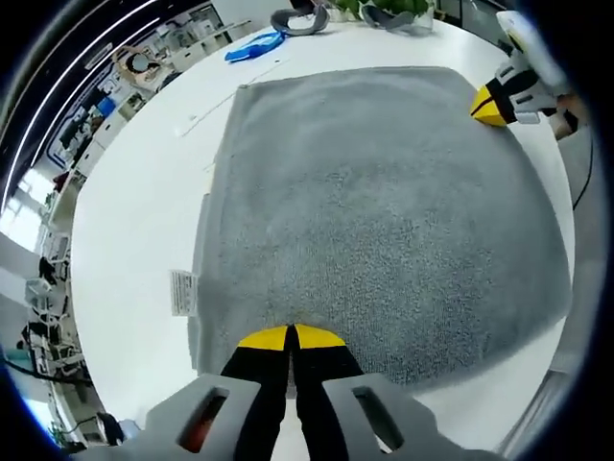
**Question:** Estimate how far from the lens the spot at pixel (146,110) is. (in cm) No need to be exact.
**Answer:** 45 cm, roughly.

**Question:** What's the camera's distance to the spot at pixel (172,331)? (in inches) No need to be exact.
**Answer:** Estimated at 5 in.

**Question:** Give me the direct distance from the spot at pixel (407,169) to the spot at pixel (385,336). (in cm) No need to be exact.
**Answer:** roughly 12 cm

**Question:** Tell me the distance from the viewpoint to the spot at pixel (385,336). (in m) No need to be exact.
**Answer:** 0.10 m, roughly.

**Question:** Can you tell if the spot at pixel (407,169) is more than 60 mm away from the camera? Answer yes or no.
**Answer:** yes

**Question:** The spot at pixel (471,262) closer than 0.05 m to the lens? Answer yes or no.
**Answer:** no

